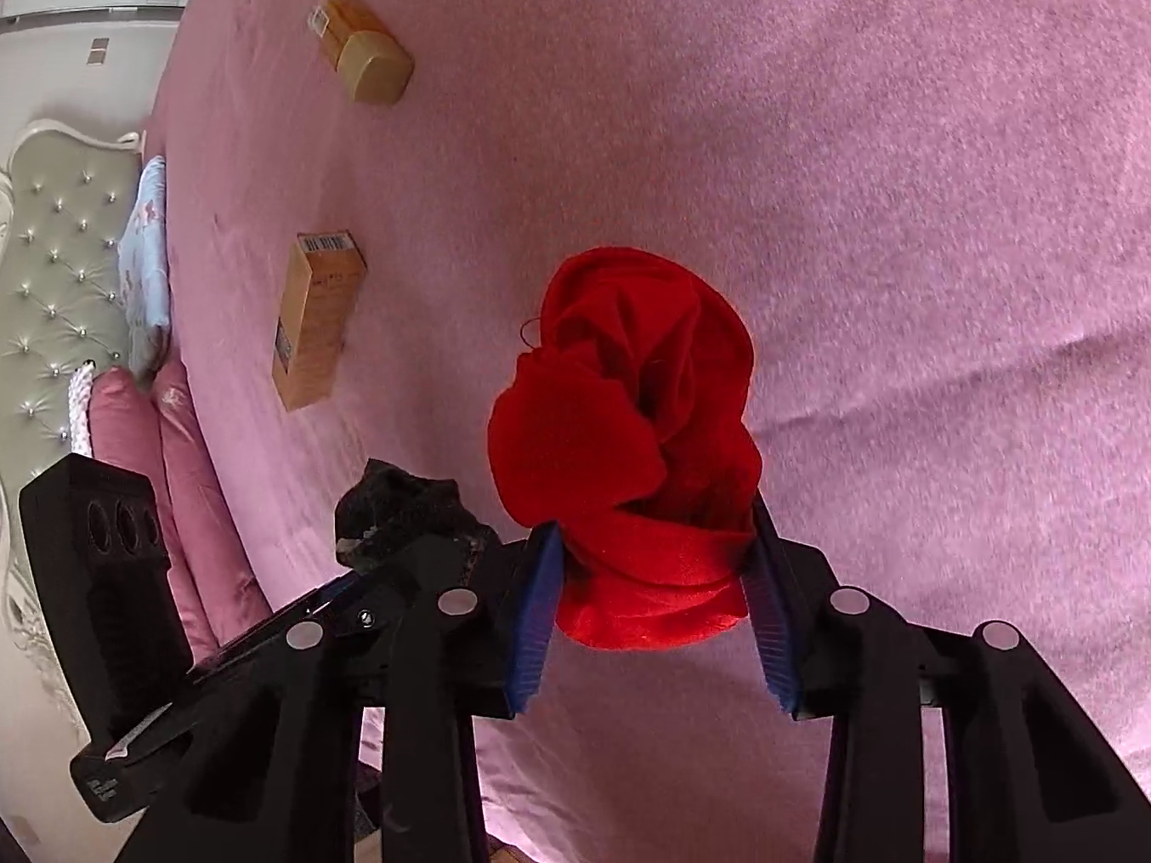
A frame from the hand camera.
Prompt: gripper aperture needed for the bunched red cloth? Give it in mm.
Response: about 57 mm

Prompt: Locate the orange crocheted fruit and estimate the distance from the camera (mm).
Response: This image doesn't seem to have an orange crocheted fruit in it.

